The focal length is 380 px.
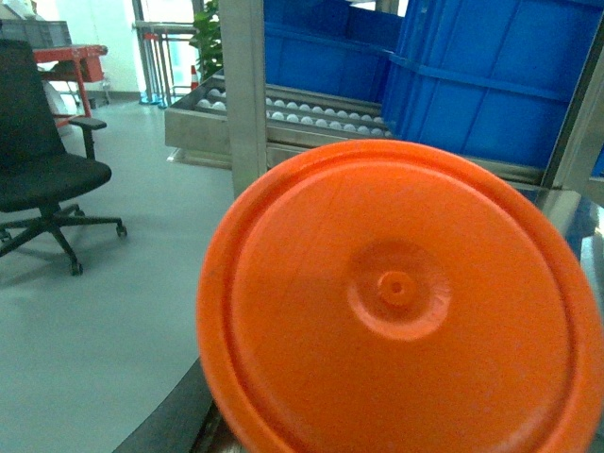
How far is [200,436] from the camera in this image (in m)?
0.067

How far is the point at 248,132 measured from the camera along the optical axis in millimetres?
678

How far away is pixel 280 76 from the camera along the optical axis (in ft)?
3.793

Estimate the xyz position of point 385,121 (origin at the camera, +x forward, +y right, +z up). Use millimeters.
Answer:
(966, 196, 292)

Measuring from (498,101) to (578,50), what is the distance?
0.154 m

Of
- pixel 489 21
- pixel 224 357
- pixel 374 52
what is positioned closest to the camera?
pixel 224 357

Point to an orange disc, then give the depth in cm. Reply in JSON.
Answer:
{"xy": [401, 306], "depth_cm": 6.9}

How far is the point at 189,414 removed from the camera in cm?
7.0

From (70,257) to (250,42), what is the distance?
1.610 metres

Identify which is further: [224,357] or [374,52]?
[374,52]

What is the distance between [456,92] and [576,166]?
10.61 inches

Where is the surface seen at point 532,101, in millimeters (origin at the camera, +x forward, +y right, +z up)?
(749, 446, 267)

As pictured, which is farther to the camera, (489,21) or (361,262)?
(489,21)

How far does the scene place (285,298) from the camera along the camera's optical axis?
0.069m

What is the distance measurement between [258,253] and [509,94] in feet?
2.744

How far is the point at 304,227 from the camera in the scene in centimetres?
7.2

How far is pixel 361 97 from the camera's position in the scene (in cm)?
121.2

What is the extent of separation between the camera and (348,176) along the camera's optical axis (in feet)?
0.238
